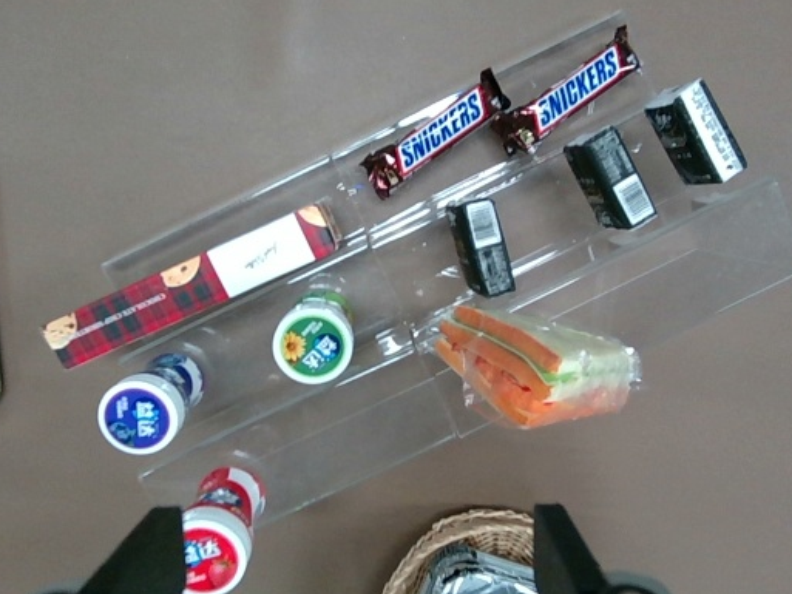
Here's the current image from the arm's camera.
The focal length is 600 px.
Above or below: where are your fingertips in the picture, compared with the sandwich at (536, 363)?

below

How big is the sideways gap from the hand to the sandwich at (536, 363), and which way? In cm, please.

8.5cm to the right

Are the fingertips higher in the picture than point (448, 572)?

yes

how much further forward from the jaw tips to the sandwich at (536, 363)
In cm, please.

~18.3cm

